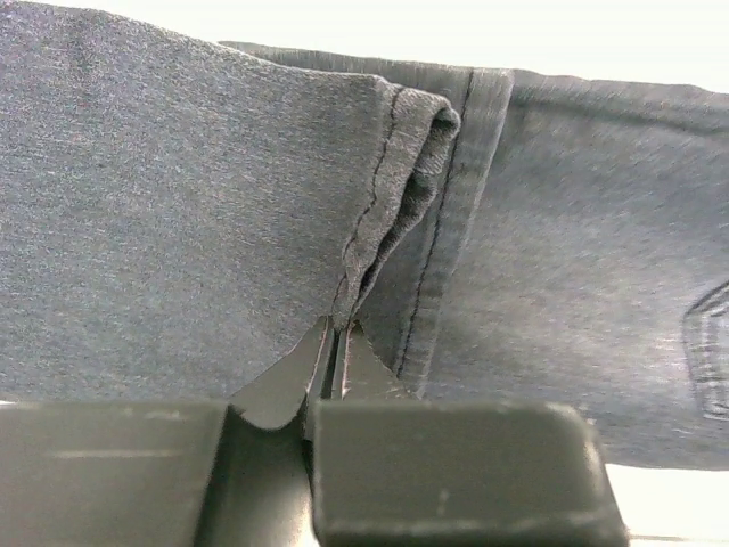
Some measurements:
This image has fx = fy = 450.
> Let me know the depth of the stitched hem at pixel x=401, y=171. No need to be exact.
6 inches
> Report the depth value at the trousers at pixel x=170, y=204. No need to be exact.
7 inches
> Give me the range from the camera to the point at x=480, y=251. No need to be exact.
8 inches
